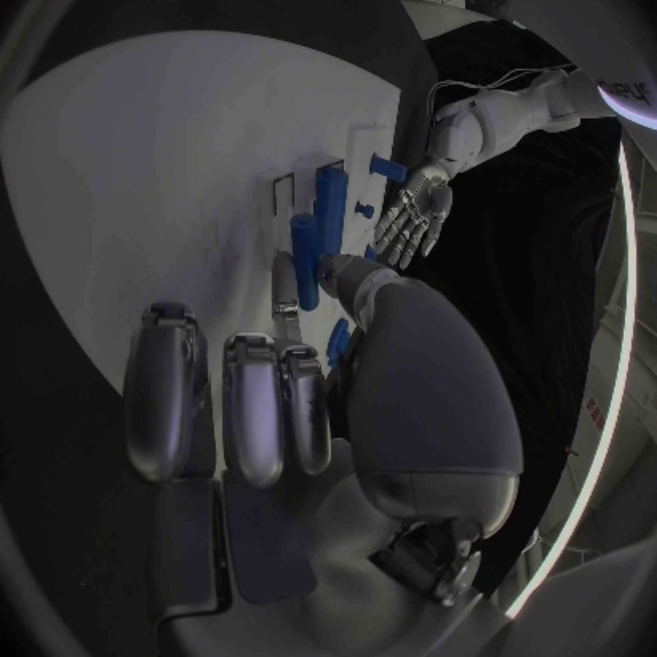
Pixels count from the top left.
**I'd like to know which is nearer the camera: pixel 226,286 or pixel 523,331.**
Pixel 226,286.

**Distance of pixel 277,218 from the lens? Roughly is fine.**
Approximately 12 centimeters.

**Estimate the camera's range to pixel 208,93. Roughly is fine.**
Approximately 6 centimeters.

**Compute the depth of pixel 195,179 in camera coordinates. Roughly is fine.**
Approximately 8 centimeters.

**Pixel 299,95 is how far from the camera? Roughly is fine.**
Approximately 10 centimeters.

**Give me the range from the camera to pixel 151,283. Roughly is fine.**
Approximately 8 centimeters.

